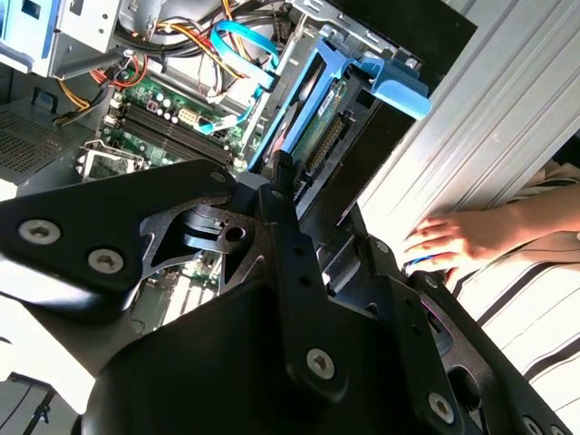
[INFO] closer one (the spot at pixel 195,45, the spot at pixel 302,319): spot at pixel 302,319
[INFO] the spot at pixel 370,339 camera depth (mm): 84
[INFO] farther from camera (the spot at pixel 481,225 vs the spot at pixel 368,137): spot at pixel 481,225
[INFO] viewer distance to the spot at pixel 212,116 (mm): 420
